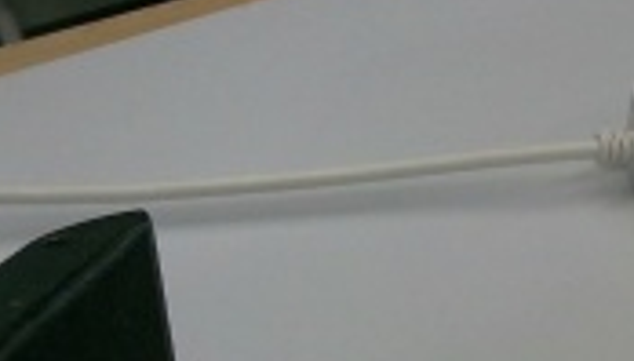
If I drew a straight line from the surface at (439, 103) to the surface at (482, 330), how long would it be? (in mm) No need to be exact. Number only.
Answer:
163
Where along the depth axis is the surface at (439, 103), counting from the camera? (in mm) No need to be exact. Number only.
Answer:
387
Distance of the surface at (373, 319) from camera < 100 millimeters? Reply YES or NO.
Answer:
NO
